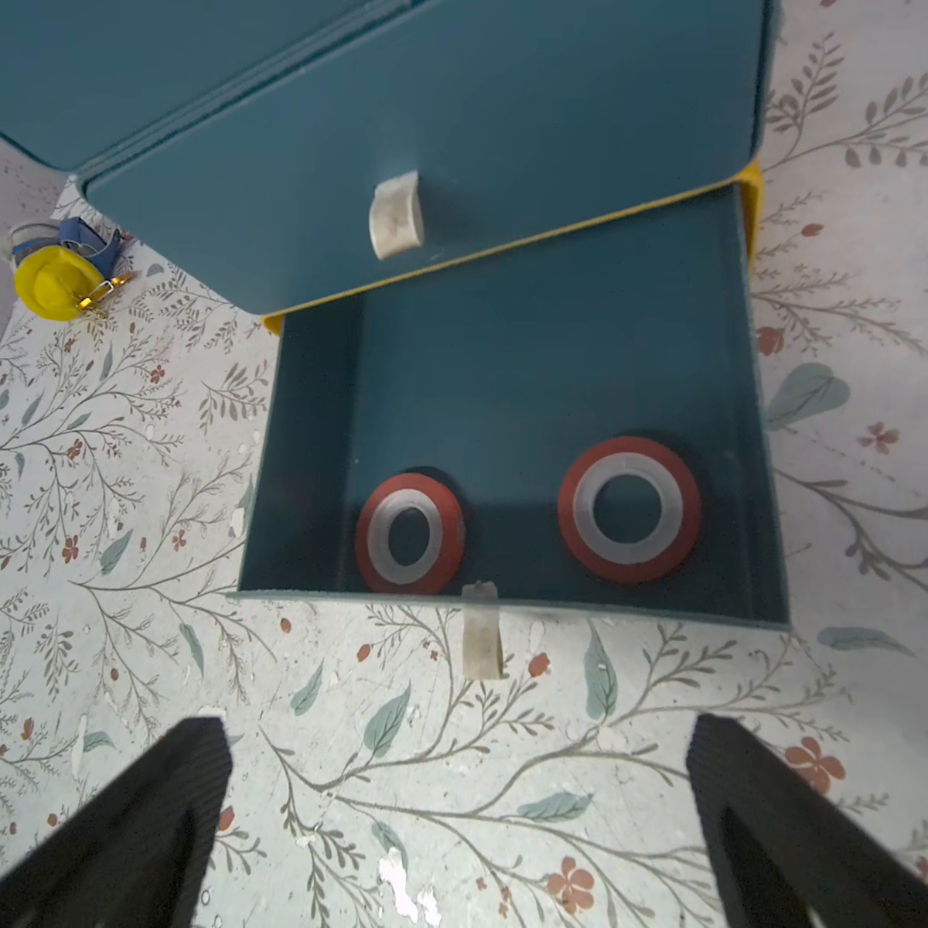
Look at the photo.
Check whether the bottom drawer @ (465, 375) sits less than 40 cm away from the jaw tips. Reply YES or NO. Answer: YES
